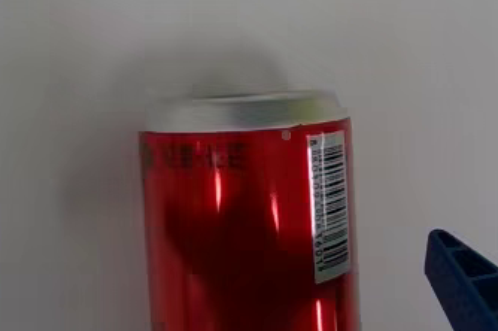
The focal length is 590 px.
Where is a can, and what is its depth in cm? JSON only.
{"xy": [254, 322], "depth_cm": 12.6}
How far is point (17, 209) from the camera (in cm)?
16.1
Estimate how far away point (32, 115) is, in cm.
16.3
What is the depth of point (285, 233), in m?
0.126
